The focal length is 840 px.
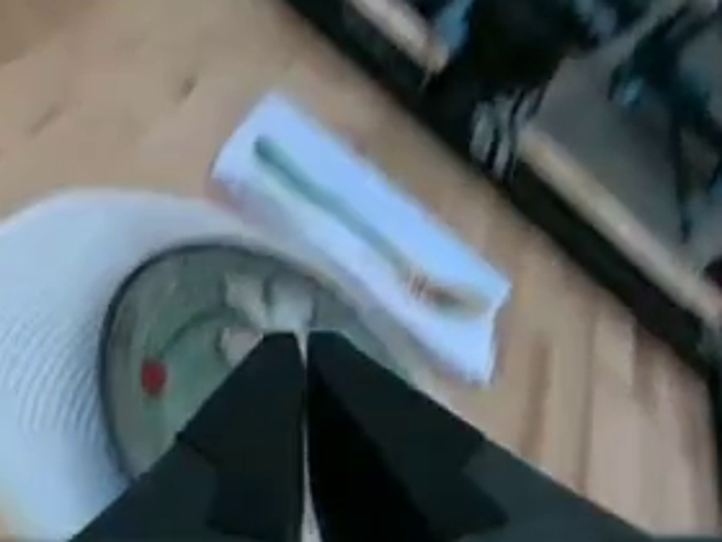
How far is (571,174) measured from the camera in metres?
0.922

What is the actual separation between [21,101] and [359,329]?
0.242 metres

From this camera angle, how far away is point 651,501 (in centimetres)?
67.5

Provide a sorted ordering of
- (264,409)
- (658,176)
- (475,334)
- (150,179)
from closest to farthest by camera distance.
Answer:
(264,409) → (150,179) → (475,334) → (658,176)

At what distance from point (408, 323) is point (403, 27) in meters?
0.373

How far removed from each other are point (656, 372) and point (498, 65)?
30.9 centimetres

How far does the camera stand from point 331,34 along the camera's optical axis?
0.758 m

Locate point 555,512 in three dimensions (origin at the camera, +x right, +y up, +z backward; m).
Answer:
(0.014, -0.018, -0.066)

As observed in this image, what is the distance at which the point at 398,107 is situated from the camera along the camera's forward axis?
2.529ft

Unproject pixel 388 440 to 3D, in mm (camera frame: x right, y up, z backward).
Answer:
(2, -15, -76)

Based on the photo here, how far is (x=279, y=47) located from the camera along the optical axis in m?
0.688

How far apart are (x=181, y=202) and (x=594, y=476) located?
0.361 m

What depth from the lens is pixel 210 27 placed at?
63.6 cm

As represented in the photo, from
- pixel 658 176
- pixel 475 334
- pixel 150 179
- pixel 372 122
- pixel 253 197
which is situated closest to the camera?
pixel 150 179

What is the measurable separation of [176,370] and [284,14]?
0.417 meters

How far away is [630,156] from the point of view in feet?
11.868

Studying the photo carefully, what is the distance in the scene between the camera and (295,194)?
577mm

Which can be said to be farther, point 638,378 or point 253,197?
point 638,378

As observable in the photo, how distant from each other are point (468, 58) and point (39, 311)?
48.7 cm

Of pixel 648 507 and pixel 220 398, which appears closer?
pixel 220 398

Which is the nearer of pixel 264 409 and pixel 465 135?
pixel 264 409

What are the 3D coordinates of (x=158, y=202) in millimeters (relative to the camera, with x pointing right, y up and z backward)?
(-121, 41, -486)

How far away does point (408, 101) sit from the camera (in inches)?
30.60
